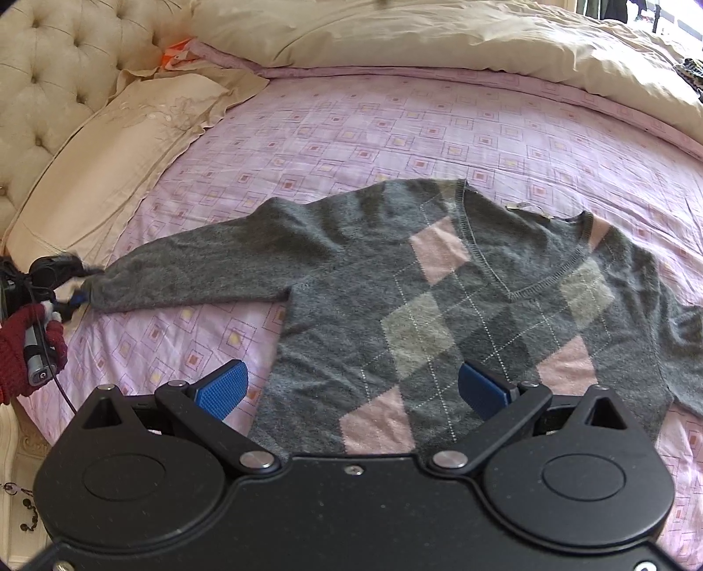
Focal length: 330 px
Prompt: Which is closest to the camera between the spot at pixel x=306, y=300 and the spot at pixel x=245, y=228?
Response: The spot at pixel x=306, y=300

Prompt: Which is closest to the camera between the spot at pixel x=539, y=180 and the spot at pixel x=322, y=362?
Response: The spot at pixel x=322, y=362

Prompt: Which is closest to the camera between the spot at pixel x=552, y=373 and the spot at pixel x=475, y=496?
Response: The spot at pixel x=475, y=496

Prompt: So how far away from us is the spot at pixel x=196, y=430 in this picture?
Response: Around 65 millimeters

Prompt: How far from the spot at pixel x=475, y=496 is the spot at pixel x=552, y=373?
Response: Around 258 millimeters

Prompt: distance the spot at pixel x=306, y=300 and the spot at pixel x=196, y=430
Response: Around 256 millimeters

